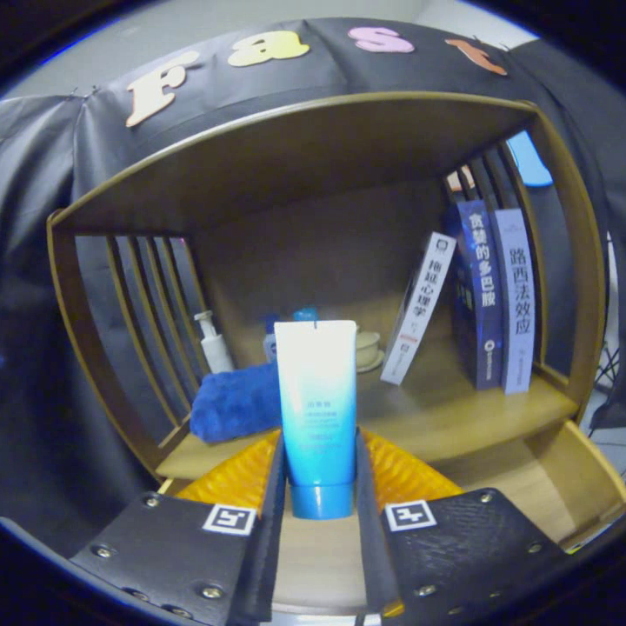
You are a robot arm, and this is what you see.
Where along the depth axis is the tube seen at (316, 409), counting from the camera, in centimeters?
11.6 centimeters.

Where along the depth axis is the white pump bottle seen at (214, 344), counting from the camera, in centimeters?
49.2 centimeters.

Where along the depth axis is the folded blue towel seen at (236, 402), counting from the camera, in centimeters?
35.2 centimeters.

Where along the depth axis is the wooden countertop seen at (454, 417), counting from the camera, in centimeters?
29.8 centimeters.

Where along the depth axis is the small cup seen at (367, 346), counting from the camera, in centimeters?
46.0 centimeters.

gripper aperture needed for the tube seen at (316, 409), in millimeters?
32 millimeters.

